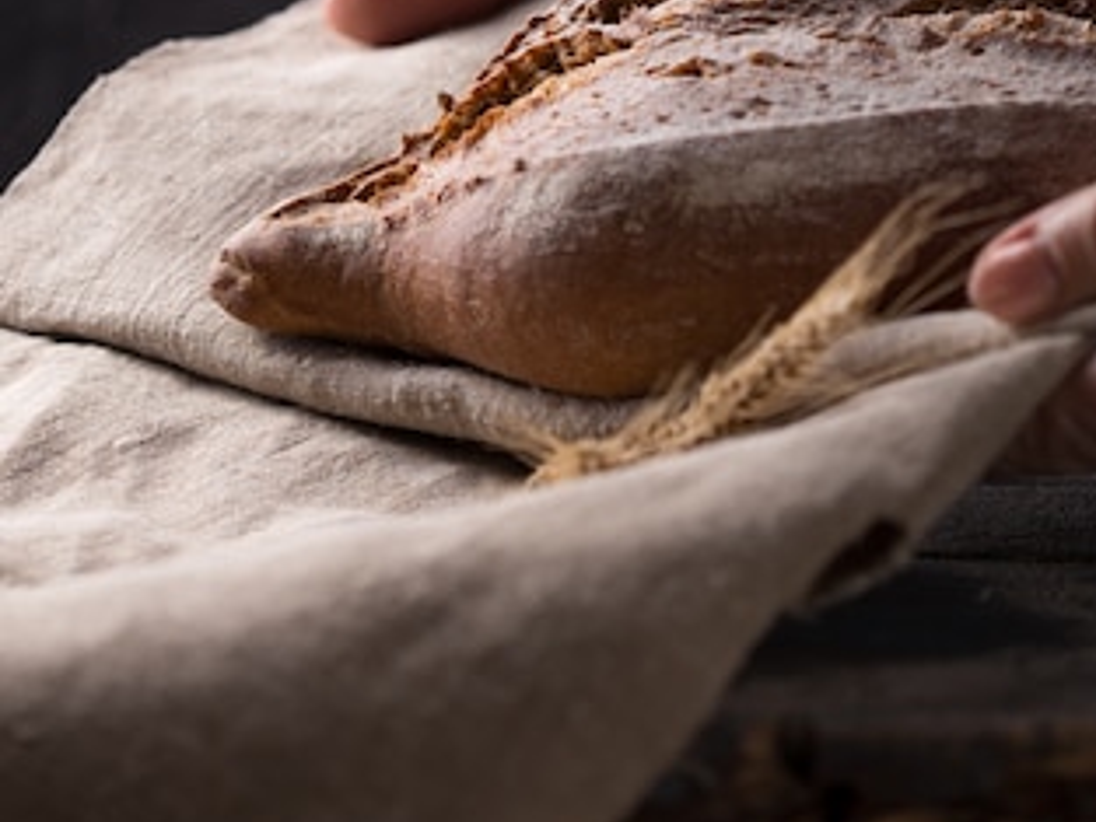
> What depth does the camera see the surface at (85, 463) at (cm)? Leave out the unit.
97
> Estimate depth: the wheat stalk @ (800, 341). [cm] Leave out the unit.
84
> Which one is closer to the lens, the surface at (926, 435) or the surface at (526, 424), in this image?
surface at (926, 435)
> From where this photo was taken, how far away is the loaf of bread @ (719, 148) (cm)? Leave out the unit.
89
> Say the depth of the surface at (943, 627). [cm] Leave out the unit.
83
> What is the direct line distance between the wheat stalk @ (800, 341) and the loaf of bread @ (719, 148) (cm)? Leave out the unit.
6
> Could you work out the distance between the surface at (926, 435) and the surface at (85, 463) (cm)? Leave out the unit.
26
